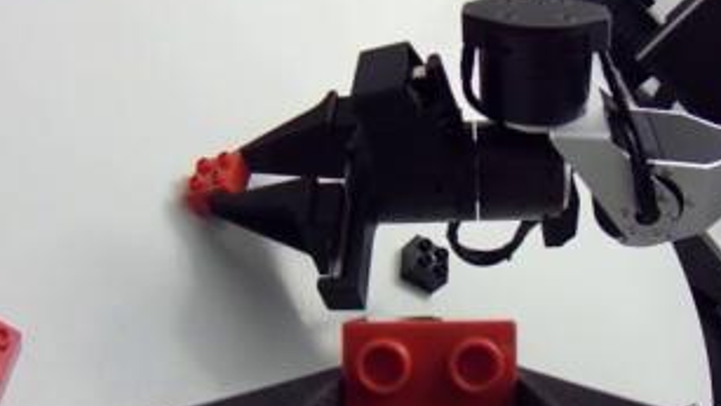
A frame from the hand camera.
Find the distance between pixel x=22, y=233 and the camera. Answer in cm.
24.7 centimeters
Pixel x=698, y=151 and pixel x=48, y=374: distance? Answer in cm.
34.7 centimeters
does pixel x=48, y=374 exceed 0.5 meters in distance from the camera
No
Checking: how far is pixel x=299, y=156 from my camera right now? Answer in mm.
321 millimeters
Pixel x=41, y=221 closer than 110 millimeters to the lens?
No
